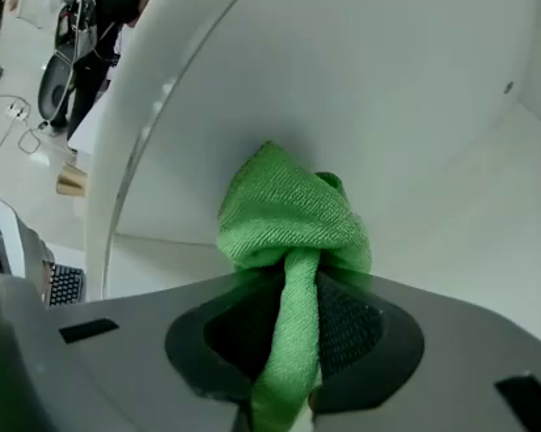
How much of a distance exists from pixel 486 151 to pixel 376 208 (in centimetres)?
14.6

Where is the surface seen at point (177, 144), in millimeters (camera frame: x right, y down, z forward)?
(-40, -28, 77)

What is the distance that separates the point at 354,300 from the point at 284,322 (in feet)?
0.17

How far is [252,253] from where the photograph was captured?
0.344 feet

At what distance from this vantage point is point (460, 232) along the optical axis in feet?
0.51

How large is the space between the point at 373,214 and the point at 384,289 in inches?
6.05

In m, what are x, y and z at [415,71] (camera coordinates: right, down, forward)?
(0.075, -0.073, 0.068)

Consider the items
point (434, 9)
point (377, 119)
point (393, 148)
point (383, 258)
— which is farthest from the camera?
point (383, 258)

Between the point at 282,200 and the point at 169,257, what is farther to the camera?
the point at 169,257

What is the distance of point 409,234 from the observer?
196 millimetres

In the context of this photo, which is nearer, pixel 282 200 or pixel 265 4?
pixel 265 4

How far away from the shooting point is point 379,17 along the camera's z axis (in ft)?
0.15

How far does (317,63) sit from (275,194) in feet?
0.20

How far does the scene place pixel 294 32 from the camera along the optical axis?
0.159 feet

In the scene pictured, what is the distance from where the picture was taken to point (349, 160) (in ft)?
0.38

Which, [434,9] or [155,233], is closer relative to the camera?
[434,9]

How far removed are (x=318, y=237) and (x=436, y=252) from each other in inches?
6.81

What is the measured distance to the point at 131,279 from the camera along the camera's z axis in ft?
0.34

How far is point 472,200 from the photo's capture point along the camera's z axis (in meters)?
0.15

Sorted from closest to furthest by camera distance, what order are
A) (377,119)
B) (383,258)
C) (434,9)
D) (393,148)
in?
(434,9)
(377,119)
(393,148)
(383,258)

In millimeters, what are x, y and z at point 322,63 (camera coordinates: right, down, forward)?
(19, -59, 60)

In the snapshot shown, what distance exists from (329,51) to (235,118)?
4.6 cm

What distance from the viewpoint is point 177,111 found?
6.5cm
